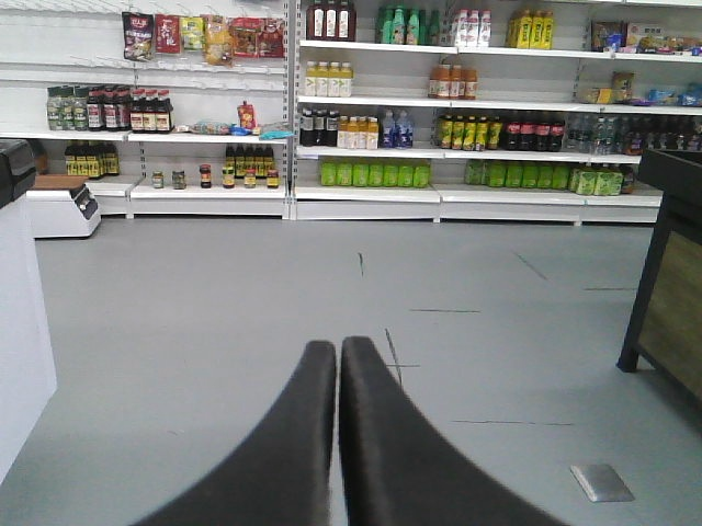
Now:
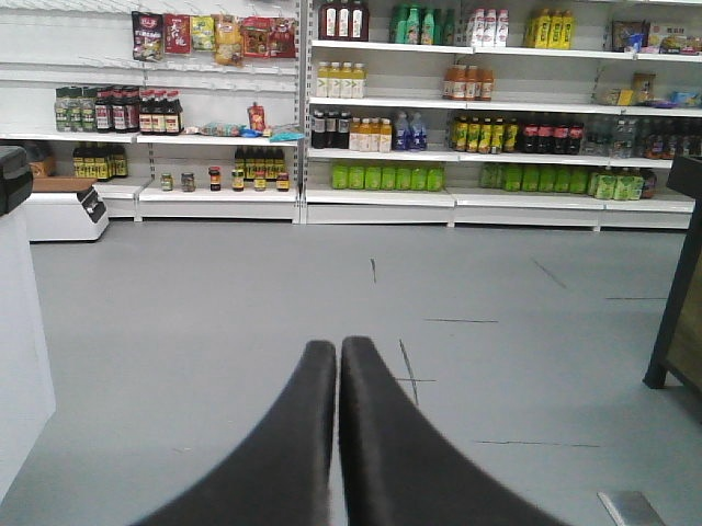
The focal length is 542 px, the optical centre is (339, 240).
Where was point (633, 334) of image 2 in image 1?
[609, 322]
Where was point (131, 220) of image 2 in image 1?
[122, 217]
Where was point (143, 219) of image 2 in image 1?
[134, 216]
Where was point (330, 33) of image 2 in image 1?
[318, 33]
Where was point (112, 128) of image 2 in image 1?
[103, 127]
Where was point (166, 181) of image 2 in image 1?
[157, 179]
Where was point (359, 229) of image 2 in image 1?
[347, 225]
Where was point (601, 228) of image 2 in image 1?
[582, 223]
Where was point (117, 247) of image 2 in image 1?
[110, 243]
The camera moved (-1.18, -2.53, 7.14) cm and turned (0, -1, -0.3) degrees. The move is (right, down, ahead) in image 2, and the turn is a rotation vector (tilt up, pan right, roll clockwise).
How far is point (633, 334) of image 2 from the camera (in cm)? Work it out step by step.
In image 1: (609, 322)
Lens distortion: small
Without the rotation = (609, 322) rotated by (0, 1, 0.3) degrees = (620, 324)
Disparity in x = 620 - 633 = -13 px
Pixels from centre = 620 - 339 = 281 px
Depth = (focal length * move right - pixels from centre * move ahead) / disparity = (542 * (-1.18) - 281 * 7.14) / (-13) = (-639.56 - 2006.34) / (-13) = -2645.9 / (-13) = 203.5 cm
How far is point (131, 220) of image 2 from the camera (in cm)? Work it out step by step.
In image 1: (122, 217)
Lens distortion: small
Without the rotation = (122, 217) rotated by (0, 1, 0.3) degrees = (133, 216)
Disparity in y = 216 - 220 = -4 px, too small to triangulate
Depth ≈ 306.0 cm
